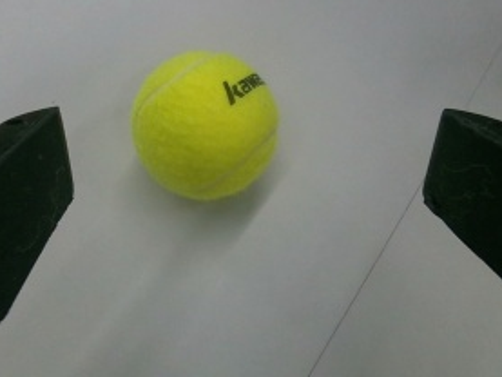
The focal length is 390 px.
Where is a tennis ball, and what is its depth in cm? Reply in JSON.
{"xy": [205, 115], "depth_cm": 15.0}
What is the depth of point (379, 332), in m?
0.179
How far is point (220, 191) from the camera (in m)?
0.168
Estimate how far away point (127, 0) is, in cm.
25.4
